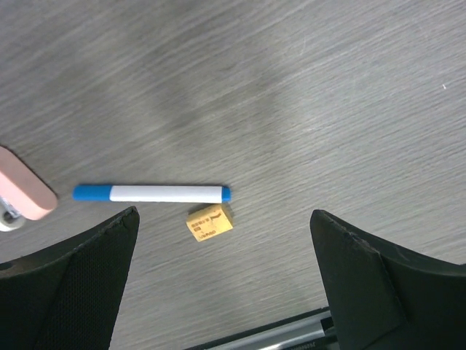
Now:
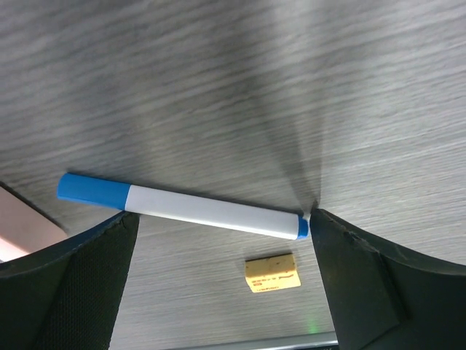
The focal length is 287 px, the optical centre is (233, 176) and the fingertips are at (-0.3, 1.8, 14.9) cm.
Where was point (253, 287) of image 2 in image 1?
[195, 234]
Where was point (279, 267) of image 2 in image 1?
[210, 210]
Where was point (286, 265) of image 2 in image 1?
[215, 208]
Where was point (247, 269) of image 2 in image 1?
[188, 218]
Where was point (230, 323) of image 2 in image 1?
[203, 306]
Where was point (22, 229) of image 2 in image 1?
[24, 180]
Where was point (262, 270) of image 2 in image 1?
[198, 215]
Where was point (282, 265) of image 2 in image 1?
[212, 208]
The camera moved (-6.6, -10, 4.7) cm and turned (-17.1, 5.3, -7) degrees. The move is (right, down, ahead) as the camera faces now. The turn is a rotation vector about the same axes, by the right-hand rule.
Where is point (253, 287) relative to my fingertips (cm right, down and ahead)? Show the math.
Same point in image 1: (195, 234)
Lens distortion: small
With the camera's turn undone = (195, 234) rotated by (17.1, -5.3, 7) degrees = (167, 141)
Shift in y = 141 − 287 = -146 px
Pixels from centre = 141 − 176 = -35 px
Depth = (focal length × move down − pixels from centre × move ahead) / shift = (287 × (-10) − (-35) × 4.7) / (-146) = (-2870 − (-164.5)) / (-146) = -2705.5 / (-146) = 18.5 cm
Right of the camera = (x − centre x) × depth / focal length = (253 − 233) × 18.5 / 287 = 1.3 cm
Down from the camera = (y − centre y) × depth / focal length = (287 − 176) × 18.5 / 287 = 7.2 cm
From the fingertips = (right, down, depth) − fingertips = (1.3, 7.2, 18.5) − (-0.3, 1.8, 14.9) = (1.6, 5.4, 3.6) cm
Would closing now pinch that exact spot? no
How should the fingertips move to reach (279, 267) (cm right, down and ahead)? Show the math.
Same point in image 1: (210, 210)
Lens distortion: small
With the camera's turn undone = (210, 210) rotated by (17.1, -5.3, 7) degrees = (184, 119)
Shift in y = 119 − 267 = -148 px
Pixels from centre = 119 − 176 = -57 px
Depth = (focal length × move down − pixels from centre × move ahead) / shift = (287 × (-10) − (-57) × 4.7) / (-148) = (-2870 − (-267.9)) / (-148) = -2602.1 / (-148) = 17.6 cm
Right of the camera = (x − centre x) × depth / focal length = (279 − 233) × 17.6 / 287 = 2.8 cm
Down from the camera = (y − centre y) × depth / focal length = (267 − 176) × 17.6 / 287 = 5.6 cm
From the fingertips = (right, down, depth) − fingertips = (2.8, 5.6, 17.6) − (-0.3, 1.8, 14.9) = (3.1, 3.8, 2.7) cm
Would closing now pinch that exact spot? no
